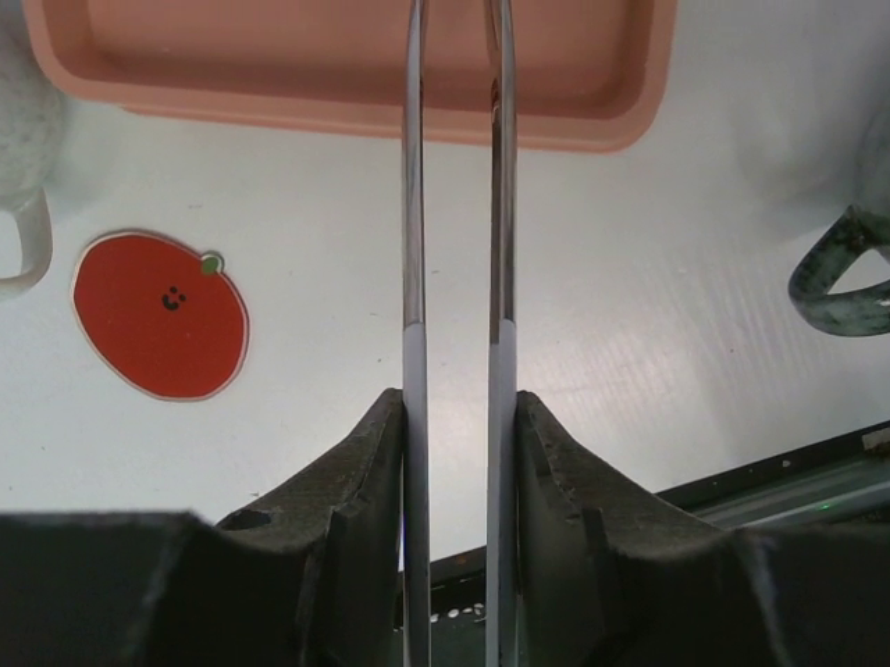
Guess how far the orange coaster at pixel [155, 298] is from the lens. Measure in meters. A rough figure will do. 0.28 m from the camera.
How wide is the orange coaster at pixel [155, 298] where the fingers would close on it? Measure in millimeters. It measures about 89 mm.
